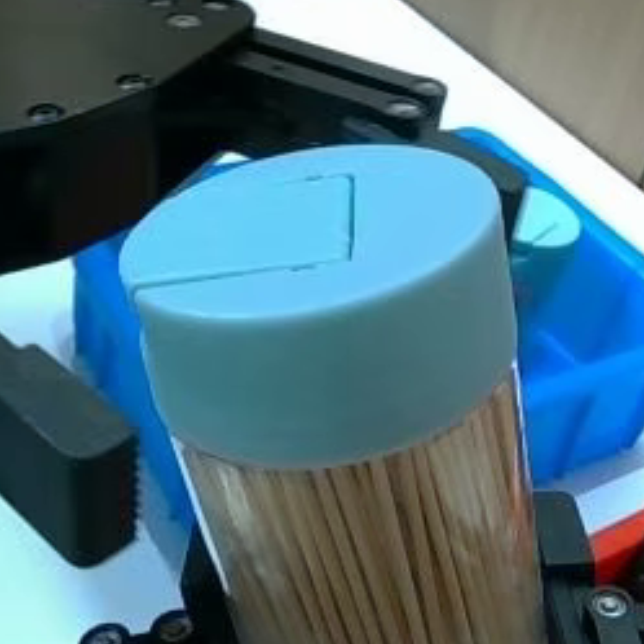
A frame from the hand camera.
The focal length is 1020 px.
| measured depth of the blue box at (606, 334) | 48.0 cm |
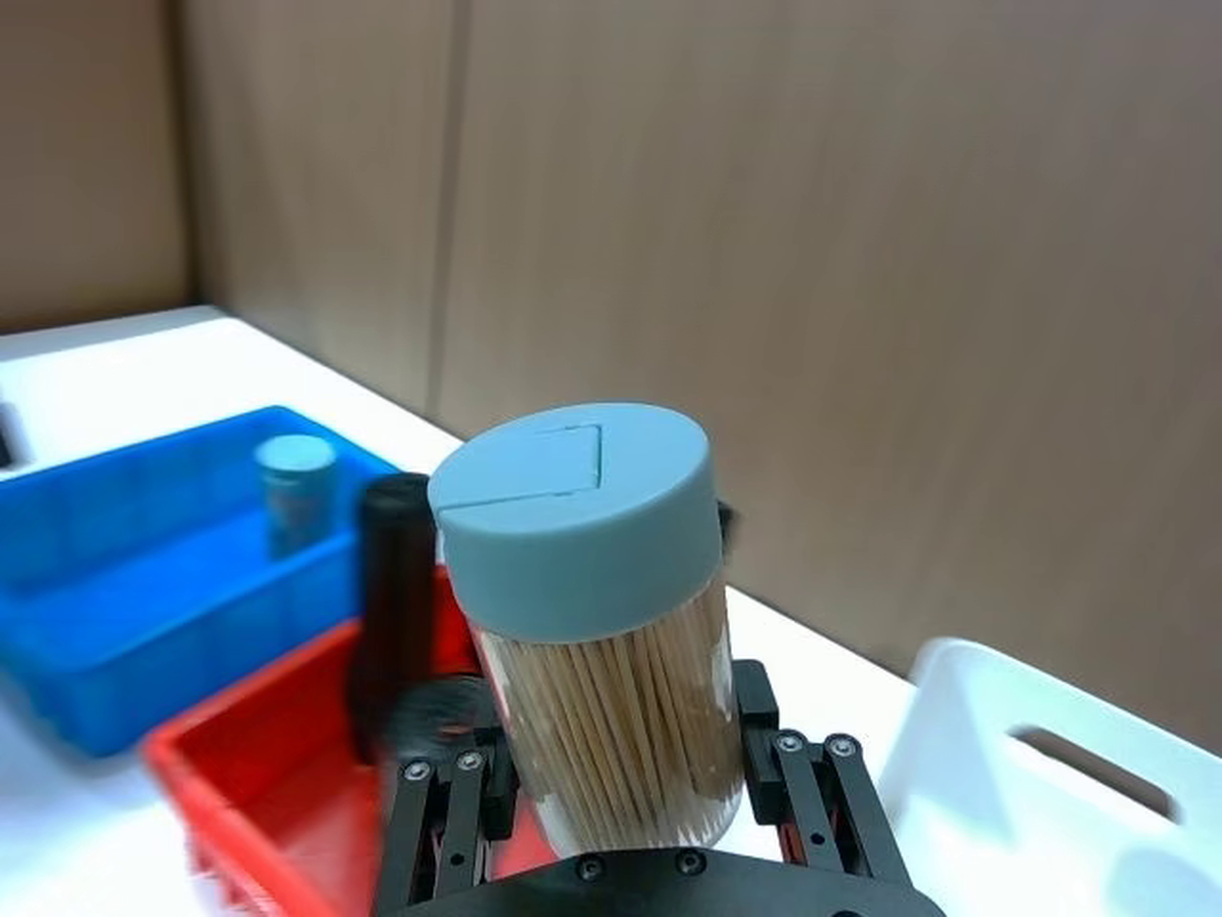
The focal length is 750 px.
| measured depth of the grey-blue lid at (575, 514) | 10.5 cm |
